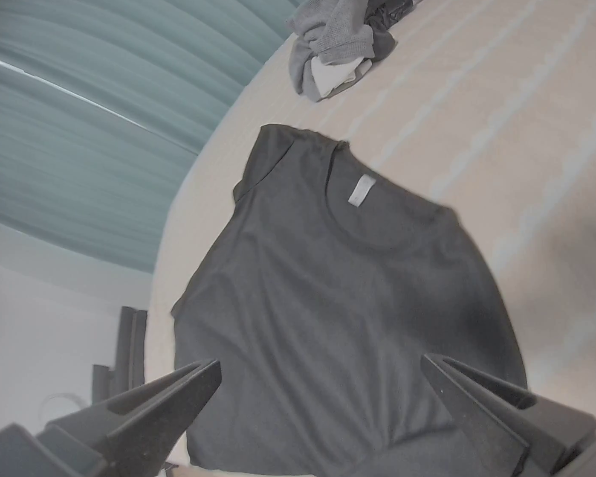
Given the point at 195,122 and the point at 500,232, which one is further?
the point at 195,122

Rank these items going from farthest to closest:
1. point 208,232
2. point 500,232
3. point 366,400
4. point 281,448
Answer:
point 208,232
point 281,448
point 366,400
point 500,232

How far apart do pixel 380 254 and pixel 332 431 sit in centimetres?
16.7

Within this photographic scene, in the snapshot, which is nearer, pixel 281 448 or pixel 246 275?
pixel 281 448

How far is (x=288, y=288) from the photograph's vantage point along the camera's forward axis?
0.258 m

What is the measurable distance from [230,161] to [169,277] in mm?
477

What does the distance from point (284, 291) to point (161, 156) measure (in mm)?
1721

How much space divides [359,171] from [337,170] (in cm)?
3.4

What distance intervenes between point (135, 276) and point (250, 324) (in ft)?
8.720

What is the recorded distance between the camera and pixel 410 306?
0.155 meters

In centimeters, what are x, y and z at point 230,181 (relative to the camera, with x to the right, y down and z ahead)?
(-17.4, -14.7, 55.7)

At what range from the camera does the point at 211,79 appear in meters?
1.204

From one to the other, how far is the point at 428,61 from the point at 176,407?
1.287 ft

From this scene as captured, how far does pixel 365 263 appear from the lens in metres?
0.198

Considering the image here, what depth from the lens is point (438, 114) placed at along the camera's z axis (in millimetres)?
188

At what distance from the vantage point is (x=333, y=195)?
259 millimetres

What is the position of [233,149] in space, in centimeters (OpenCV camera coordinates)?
(-20.7, -28.4, 67.3)

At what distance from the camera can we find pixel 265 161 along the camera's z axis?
39.5 cm

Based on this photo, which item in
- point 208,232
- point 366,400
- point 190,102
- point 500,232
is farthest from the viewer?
point 190,102

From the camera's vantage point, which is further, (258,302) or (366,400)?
(258,302)

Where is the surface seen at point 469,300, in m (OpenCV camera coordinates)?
(0.118, 0.042, 0.123)

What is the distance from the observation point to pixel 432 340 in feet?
0.434

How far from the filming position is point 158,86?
3.730 feet
